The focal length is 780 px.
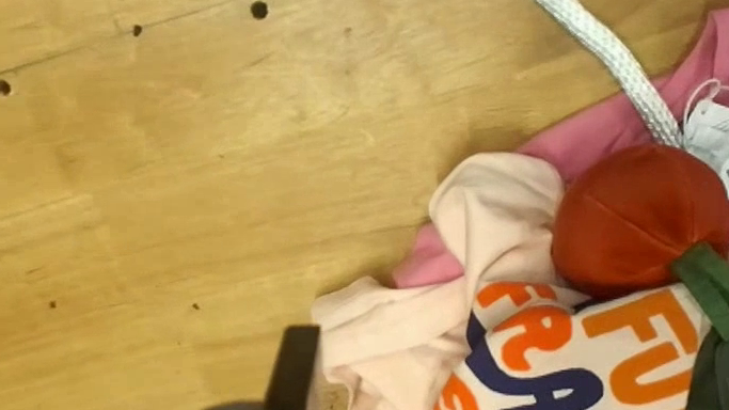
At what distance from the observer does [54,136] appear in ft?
1.54

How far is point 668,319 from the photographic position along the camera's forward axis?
13.18 inches

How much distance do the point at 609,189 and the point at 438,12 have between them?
0.441 feet

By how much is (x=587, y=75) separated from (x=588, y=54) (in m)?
0.01

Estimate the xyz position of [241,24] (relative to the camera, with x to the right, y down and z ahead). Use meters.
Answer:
(-0.067, -0.098, 0.434)

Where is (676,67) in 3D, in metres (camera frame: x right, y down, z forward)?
(0.159, -0.070, 0.399)

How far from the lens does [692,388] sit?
13.28 inches

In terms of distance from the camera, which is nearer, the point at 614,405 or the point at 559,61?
the point at 614,405

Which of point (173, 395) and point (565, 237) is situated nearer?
point (565, 237)

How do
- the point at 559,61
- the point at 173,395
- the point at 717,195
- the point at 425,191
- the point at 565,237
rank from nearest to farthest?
the point at 717,195 < the point at 565,237 < the point at 559,61 < the point at 425,191 < the point at 173,395

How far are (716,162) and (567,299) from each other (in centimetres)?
10.5

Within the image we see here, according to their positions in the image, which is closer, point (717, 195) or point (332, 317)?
point (717, 195)

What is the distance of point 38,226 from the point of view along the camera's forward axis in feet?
1.60

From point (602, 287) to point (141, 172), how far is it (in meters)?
0.27

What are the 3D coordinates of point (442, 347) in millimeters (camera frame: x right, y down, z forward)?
(43, 78, 424)

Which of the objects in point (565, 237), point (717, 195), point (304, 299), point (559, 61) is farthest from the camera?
point (304, 299)

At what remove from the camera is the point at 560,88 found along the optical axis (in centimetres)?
41.4

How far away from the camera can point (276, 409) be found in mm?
123

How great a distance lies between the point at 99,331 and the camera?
0.50 meters

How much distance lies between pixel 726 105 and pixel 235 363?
317mm

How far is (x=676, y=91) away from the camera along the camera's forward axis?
396 mm

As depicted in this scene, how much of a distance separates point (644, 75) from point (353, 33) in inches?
5.98

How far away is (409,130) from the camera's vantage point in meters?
0.43
